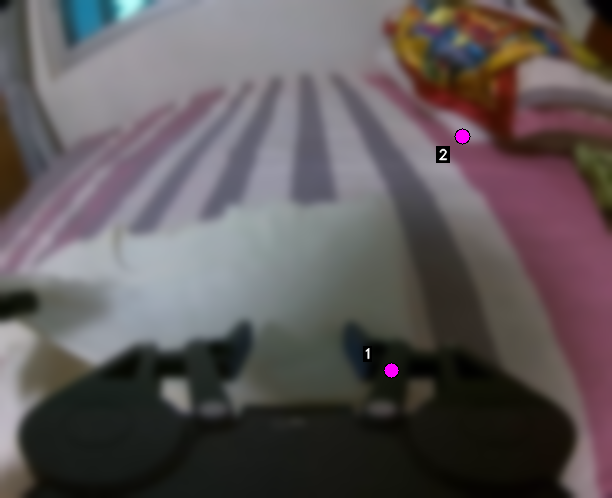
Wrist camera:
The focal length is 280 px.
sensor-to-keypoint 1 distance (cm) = 7.3
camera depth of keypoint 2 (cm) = 38.8
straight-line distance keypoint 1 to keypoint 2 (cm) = 46.4
